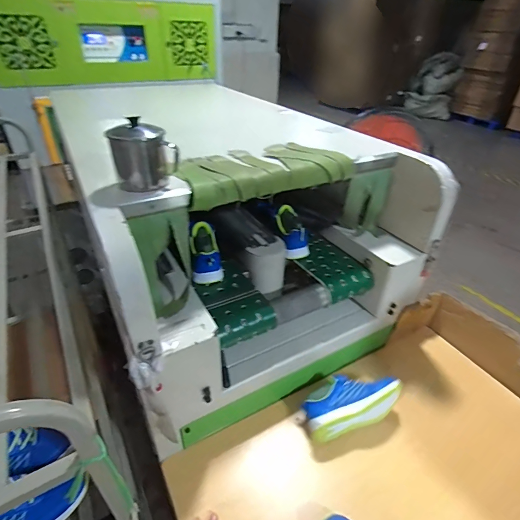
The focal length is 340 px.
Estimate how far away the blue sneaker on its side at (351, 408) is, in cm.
75.9
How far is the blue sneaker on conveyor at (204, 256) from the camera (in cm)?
76.6
